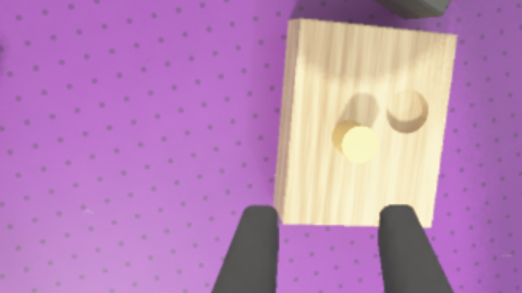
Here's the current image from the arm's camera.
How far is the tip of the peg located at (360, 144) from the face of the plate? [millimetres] 14
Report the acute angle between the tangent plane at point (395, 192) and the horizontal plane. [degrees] 0
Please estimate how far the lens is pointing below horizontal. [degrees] 78
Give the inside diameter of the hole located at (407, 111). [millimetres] 15
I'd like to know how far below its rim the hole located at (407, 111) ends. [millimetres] 6
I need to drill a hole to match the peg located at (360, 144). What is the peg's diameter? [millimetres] 12
